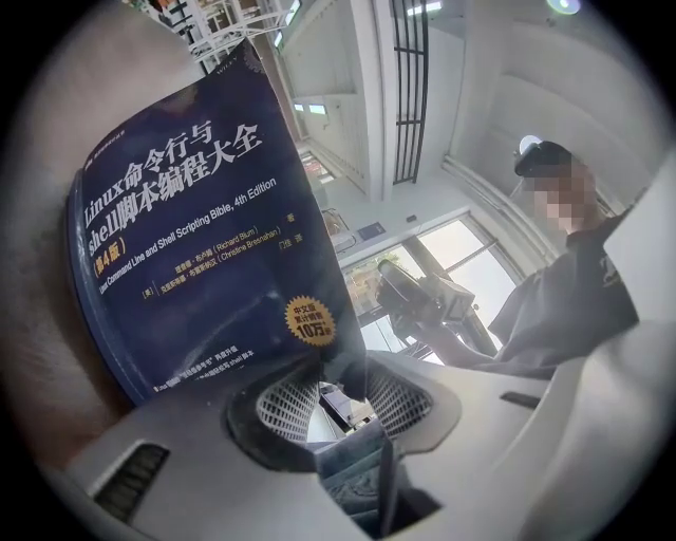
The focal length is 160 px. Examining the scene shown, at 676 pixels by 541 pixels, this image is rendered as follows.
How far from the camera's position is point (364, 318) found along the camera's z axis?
2339 mm

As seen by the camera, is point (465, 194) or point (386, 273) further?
point (465, 194)

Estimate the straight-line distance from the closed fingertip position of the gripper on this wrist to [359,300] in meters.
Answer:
2.532

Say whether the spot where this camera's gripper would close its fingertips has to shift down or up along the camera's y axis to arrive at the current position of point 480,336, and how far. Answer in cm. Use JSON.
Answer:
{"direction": "down", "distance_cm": 99.0}

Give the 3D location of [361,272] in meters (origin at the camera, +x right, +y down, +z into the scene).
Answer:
(0.355, 0.004, 2.811)

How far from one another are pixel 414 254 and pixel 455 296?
9.169 feet

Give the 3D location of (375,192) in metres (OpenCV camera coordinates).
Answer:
(0.670, -1.584, 2.932)

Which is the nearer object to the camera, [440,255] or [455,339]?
[455,339]

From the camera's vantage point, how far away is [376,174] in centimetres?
260.2

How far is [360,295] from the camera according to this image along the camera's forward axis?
2.628 metres

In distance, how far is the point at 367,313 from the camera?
7.700 feet

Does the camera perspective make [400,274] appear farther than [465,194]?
No

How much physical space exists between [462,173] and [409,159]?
1.467m

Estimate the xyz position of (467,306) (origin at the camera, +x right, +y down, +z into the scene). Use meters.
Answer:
(0.235, 0.066, 0.247)

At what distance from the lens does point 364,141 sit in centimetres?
211.3

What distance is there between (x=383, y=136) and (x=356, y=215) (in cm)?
146.0

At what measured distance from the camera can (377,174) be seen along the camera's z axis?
8.565 feet

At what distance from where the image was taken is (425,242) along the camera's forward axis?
9.549 feet

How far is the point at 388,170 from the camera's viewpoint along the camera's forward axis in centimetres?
252.9

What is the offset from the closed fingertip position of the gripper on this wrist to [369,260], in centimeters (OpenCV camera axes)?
(48.0, -25.9, 269.4)

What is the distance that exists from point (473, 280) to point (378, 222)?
210.0 cm

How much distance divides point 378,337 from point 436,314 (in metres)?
2.220

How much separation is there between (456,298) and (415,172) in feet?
12.718

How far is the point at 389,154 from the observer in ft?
7.477

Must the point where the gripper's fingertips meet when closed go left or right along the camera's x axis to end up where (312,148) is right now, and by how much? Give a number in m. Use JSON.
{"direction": "left", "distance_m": 1.036}
